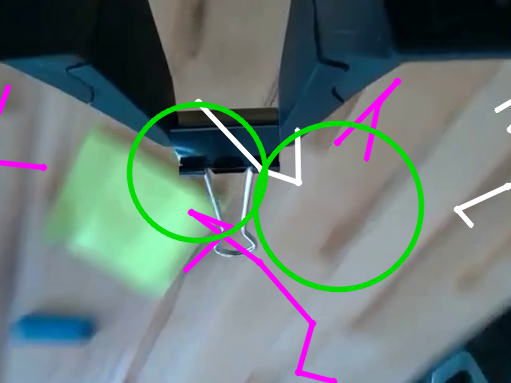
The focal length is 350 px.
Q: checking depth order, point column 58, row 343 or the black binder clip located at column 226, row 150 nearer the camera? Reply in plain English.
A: Going with the black binder clip located at column 226, row 150.
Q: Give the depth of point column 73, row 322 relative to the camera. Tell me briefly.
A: Roughly 23.3cm from the viewpoint.
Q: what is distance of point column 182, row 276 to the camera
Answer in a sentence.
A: I'd estimate 21.7cm.
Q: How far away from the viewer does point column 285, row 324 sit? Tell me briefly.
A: 24.6cm, roughly.
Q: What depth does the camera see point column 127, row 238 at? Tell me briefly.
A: About 19.0cm.
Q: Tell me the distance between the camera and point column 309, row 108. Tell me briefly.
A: About 7.7cm.
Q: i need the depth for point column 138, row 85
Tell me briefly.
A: Looks like 7.7cm.
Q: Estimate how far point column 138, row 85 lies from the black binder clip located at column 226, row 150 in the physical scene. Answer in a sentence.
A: My estimate is 3.5cm.
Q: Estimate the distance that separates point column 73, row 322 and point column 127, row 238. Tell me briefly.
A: Around 9.2cm, point to point.
